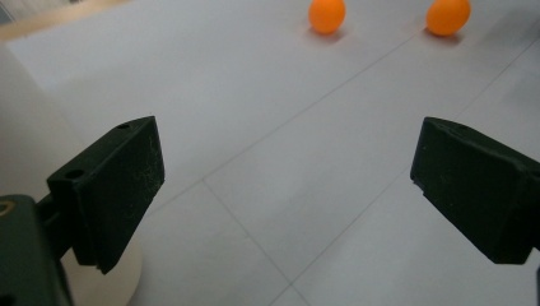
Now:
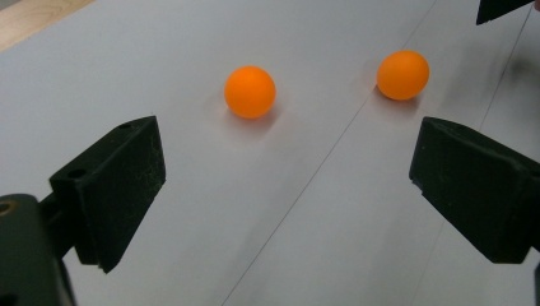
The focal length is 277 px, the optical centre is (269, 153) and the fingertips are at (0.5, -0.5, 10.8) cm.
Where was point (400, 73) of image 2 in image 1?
[445, 10]
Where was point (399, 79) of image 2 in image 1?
[442, 16]
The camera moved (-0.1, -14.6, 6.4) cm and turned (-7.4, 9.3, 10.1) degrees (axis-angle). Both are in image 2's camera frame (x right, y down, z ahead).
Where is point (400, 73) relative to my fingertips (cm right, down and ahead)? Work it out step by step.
Match in image 1: (445, 10)
Lens distortion: small
Corrected for the turn = (445, 10) rotated by (7.4, -9.3, -10.1) degrees = (369, -50)
Disparity in y = -50 - 73 = -123 px
Pixels from centre = -50 - 153 = -203 px
Depth = (focal length * move down - pixels from centre * move ahead) / disparity = (277 * (-14.6) - (-203) * 6.4) / (-123) = (-4044.2 - (-1299.2)) / (-123) = -2745 / (-123) = 22.3 cm
Right of the camera = (x - centre x) * depth / focal length = (400 - 269) * 22.3 / 277 = 10.5 cm
Down from the camera = (y - centre y) * depth / focal length = (73 - 153) * 22.3 / 277 = -6.4 cm
Offset = (right, down, depth) - fingertips = (10.5, -6.4, 22.3) - (0.5, -0.5, 10.8) = (10.0, -5.9, 11.5) cm
Between the fingers? no
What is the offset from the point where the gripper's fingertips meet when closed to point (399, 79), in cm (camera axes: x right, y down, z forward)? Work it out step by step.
Match in image 1: (442, 16)
Lens distortion: small
Corrected for the turn = (442, 16) rotated by (7.4, -9.3, -10.1) degrees = (367, -44)
Disparity in y = -44 - 79 = -123 px
Pixels from centre = -44 - 153 = -197 px
Depth = (focal length * move down - pixels from centre * move ahead) / disparity = (277 * (-14.6) - (-197) * 6.4) / (-123) = (-4044.2 - (-1260.8)) / (-123) = -2783.4 / (-123) = 22.6 cm
Right of the camera = (x - centre x) * depth / focal length = (399 - 269) * 22.6 / 277 = 10.6 cm
Down from the camera = (y - centre y) * depth / focal length = (79 - 153) * 22.6 / 277 = -6.0 cm
Offset = (right, down, depth) - fingertips = (10.6, -6.0, 22.6) - (0.5, -0.5, 10.8) = (10.1, -5.5, 11.8) cm
Between the fingers? no
